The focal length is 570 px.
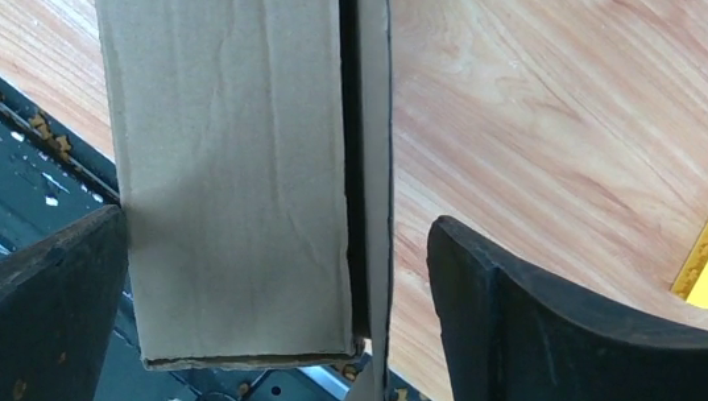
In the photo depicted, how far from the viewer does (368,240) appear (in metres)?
0.151

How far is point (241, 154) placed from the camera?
140mm

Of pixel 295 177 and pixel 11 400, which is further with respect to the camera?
pixel 295 177

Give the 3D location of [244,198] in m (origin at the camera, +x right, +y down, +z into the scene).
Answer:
(-0.028, -0.001, 0.143)

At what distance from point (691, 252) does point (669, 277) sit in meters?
0.019

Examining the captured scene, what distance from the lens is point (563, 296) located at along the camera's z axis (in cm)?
9.2

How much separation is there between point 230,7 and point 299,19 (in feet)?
0.056

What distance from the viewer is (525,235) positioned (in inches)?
13.72

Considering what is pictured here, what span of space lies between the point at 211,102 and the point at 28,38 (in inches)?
8.93

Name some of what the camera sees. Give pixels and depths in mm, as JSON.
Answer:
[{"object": "box", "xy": [226, 103], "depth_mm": 136}]

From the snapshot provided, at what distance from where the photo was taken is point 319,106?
13.8cm

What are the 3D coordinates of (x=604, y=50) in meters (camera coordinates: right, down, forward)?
(0.138, -0.084, 0.322)

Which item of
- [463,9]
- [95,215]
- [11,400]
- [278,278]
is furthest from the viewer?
[463,9]

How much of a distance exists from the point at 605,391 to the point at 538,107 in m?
0.283

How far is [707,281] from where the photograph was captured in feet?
1.140

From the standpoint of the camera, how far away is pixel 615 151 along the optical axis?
1.110 ft

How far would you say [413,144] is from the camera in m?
0.328

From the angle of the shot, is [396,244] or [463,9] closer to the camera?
[463,9]
